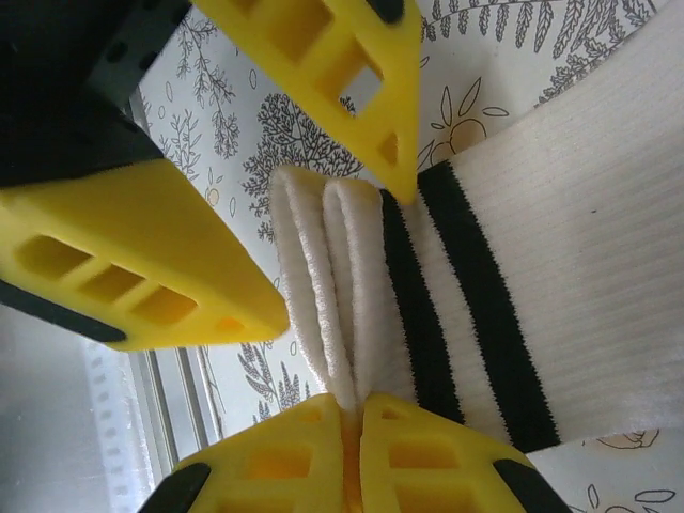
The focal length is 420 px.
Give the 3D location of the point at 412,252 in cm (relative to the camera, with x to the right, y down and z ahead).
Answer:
(1.7, -0.1, 10.9)

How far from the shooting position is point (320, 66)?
7.0 centimetres

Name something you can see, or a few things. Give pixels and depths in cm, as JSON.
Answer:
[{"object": "white sock", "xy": [577, 192], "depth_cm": 9.4}]

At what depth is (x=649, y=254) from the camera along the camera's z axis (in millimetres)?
85

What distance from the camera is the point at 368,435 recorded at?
0.071 meters

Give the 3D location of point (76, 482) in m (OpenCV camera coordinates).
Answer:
(-0.189, 0.159, 0.290)

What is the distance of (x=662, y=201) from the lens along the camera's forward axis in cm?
8.4

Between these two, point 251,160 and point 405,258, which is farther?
point 251,160

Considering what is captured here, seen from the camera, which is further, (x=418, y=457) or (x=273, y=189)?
(x=273, y=189)

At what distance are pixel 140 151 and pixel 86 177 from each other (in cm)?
2.9

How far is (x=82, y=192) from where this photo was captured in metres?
0.084

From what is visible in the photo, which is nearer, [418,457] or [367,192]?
[418,457]

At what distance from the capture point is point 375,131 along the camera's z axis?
0.256 feet

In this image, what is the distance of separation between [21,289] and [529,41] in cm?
12.5

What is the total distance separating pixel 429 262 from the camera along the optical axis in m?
0.108

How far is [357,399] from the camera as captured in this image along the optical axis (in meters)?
0.085

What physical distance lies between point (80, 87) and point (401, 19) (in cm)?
8.1

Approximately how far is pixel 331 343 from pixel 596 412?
5.9 cm
